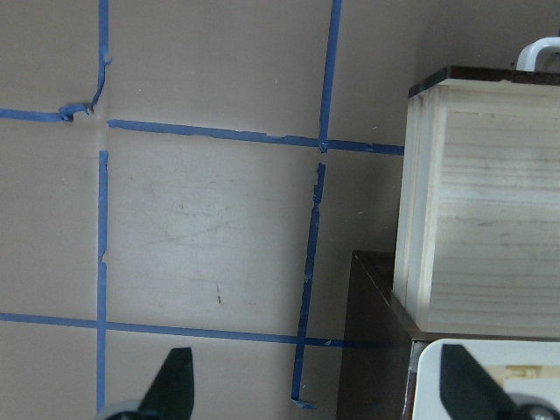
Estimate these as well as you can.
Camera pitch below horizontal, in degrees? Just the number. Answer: 79
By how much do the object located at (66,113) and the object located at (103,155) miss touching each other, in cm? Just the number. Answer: 4.0
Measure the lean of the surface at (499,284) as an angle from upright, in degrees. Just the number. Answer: 85
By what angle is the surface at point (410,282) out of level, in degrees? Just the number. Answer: 82
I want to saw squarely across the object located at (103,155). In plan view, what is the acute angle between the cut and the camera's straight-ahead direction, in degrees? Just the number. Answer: 85
